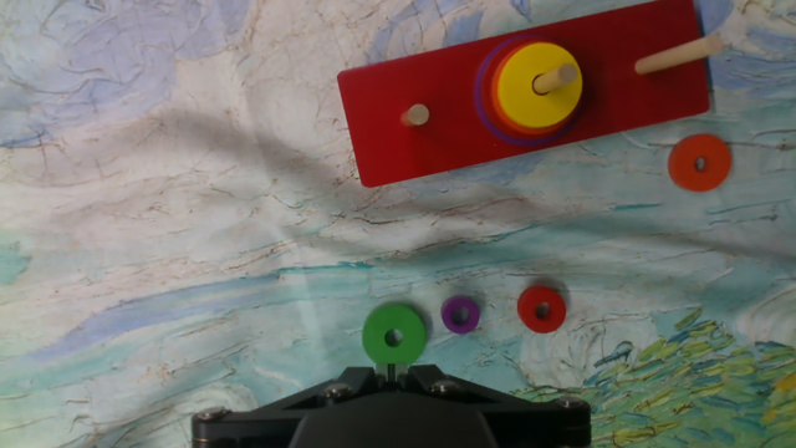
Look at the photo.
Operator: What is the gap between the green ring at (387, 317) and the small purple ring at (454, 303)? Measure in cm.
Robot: 1.0 cm.
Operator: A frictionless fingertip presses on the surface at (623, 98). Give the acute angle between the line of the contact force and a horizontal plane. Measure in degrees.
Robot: 89 degrees.
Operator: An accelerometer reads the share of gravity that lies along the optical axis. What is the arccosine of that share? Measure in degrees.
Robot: 7 degrees.
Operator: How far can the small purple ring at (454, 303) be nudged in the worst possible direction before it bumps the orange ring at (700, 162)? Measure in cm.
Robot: 12.1 cm.
